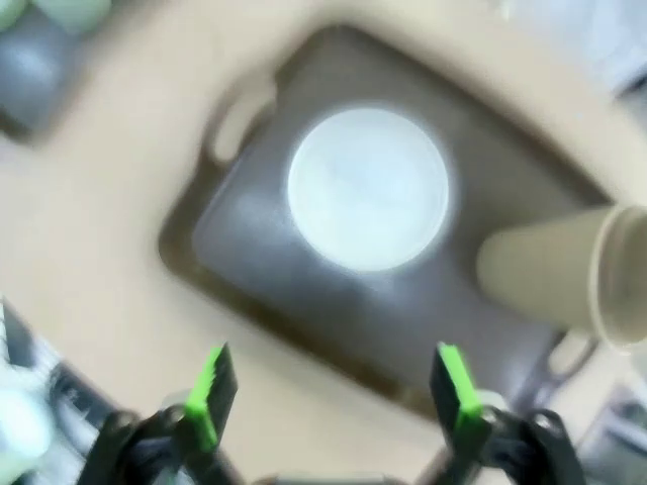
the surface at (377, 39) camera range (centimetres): 30.0
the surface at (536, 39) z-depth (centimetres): 31.6
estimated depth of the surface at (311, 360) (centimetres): 30.5
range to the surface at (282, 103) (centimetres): 29.7
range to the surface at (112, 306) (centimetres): 29.3
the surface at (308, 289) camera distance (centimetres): 30.0
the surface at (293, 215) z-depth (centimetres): 27.3
